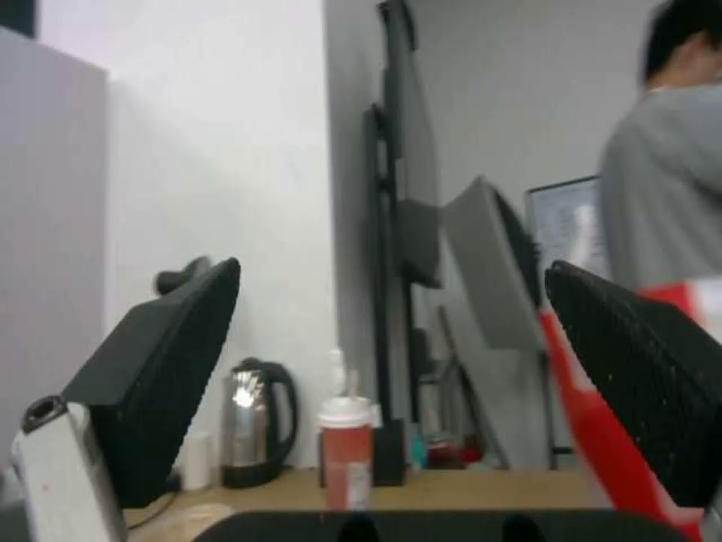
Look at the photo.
Give me the difference in range between the spot at column 347, row 86 and the cup at column 347, row 452, the first being farther. [m] Number only. -> 0.72
Give me the difference in range between the spot at column 441, row 116 and the spot at column 480, row 254, the first being farther. [m] Number only. -> 1.30
Could you check if the spot at column 107, row 50 is closer to the camera than 3 m? -> Yes
Give the depth of the spot at column 215, row 183 relative to the camera. [m] Number only. -> 1.16
Determine the distance from the cup at column 347, row 452 to the spot at column 59, row 235. [m] Number only. -> 1.17
What's the range from the camera to the spot at column 130, row 290? [m] Number only. -> 1.23
Check whether the distance from the camera to the spot at column 59, row 235 exceeds 0.6 m. -> Yes
